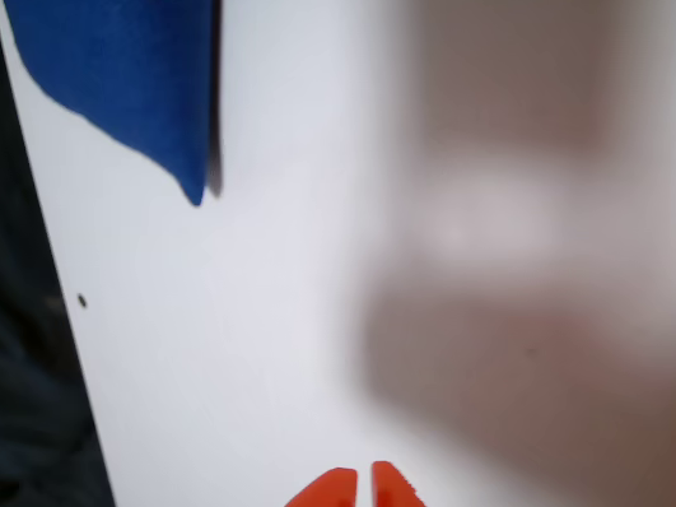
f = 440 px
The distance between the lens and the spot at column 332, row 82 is 122 mm.
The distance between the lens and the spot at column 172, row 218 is 180 mm.
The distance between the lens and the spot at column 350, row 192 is 130 mm.
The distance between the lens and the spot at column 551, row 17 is 90 mm.
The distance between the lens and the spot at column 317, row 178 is 135 mm.
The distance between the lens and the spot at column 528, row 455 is 128 mm.
